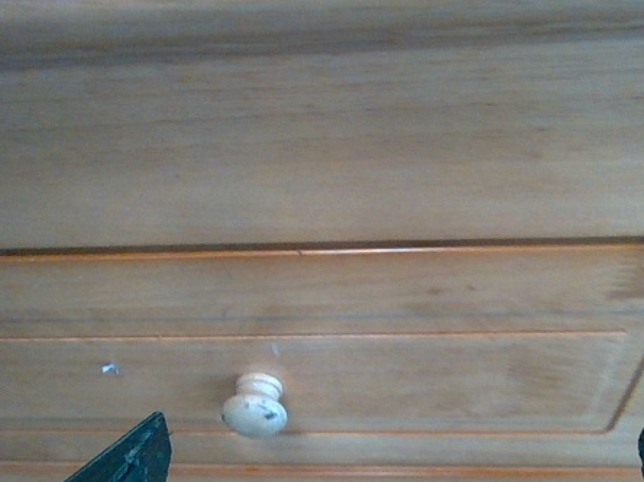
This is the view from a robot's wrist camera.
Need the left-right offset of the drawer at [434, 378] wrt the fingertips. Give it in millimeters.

right: 24 millimeters

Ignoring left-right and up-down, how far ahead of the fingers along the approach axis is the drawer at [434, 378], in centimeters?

~9.9 centimeters

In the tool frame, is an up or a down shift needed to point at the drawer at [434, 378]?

down

